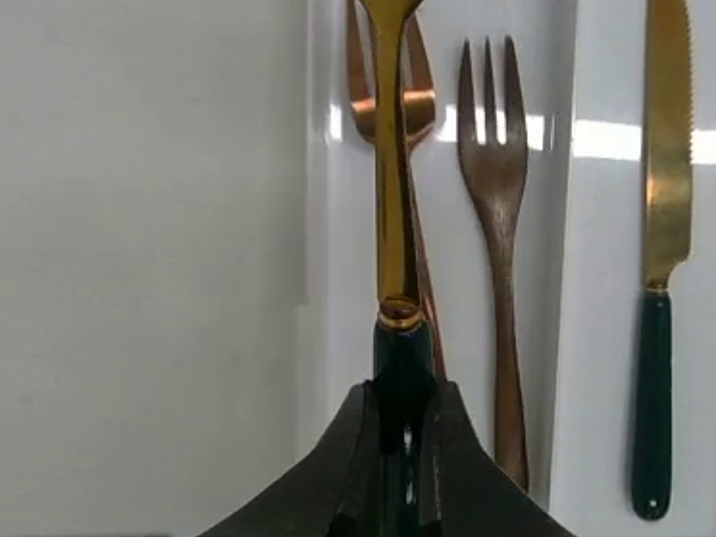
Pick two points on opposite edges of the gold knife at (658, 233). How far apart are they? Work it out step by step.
Physical span ≈ 1.7 cm
Endpoints: (641, 233), (689, 235)
Span in pixels = √((689 - 641)² + (235 - 233)²) = 48 px
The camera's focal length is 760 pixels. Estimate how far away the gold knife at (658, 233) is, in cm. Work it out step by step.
Depth = focal length · physical span / span in pixels = 760 · 1.7 / 48 = 26.9 cm
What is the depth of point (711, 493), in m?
0.279
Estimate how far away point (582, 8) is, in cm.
25.1
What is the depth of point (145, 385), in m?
0.278
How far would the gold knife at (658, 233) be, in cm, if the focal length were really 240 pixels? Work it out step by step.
Depth = focal length · physical span / span in pixels = 240 · 1.7 / 48 = 8.5 cm
